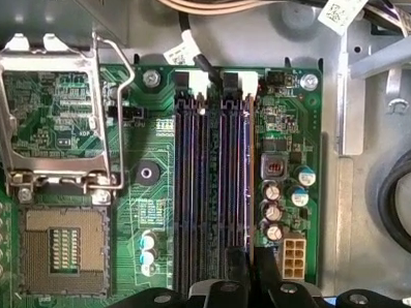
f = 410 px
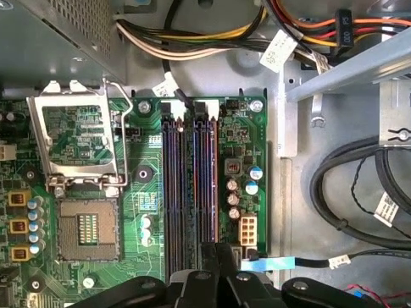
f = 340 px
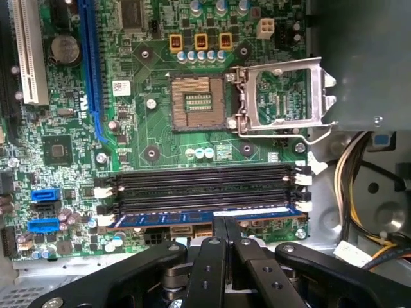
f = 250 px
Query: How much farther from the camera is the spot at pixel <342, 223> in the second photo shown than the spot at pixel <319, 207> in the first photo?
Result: 1.3 inches.
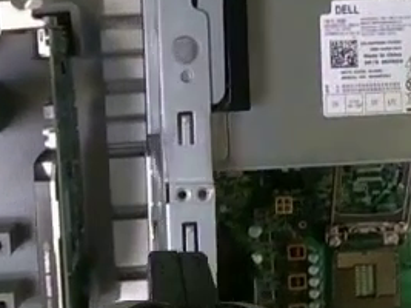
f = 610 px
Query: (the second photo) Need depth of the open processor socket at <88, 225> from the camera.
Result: Roughly 8.5 inches.
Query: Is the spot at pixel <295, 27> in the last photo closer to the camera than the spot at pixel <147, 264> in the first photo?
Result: No.
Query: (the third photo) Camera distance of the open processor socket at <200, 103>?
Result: Roughly 7.7 inches.
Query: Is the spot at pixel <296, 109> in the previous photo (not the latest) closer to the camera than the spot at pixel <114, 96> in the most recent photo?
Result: Yes.
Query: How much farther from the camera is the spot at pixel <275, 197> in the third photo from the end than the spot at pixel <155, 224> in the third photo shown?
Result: 2.1 inches.
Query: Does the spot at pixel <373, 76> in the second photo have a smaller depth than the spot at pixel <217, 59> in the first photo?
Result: Yes.
